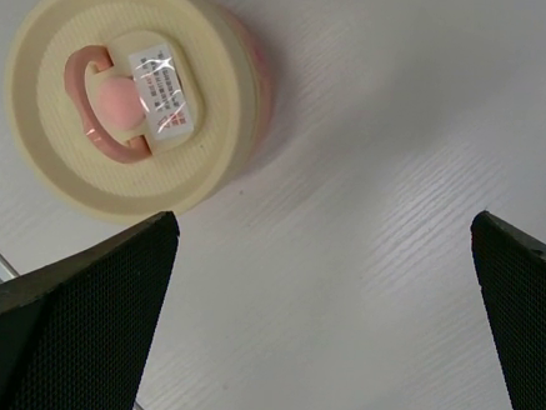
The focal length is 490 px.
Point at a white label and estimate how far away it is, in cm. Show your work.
Position in the image: (154, 74)
Edges: (147, 51), (175, 136)
Apparent span = sqrt((175 - 147)**2 + (136 - 51)**2) = 89 px
Actual span ~ 4.0 cm
Distance from the camera = focal length * actual span / apparent span = 490 * 4.0 / 89 = 22.0 cm
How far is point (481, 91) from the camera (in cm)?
26.8
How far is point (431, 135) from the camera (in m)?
0.275
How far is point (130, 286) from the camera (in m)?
0.115
